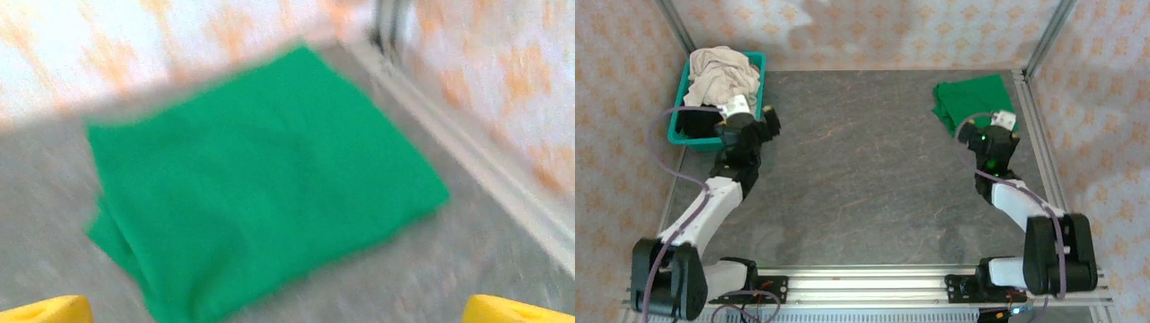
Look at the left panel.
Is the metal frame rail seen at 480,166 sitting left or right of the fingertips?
right
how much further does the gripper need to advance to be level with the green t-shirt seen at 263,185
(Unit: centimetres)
17.0
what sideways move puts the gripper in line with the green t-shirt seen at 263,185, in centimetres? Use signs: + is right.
-1.0
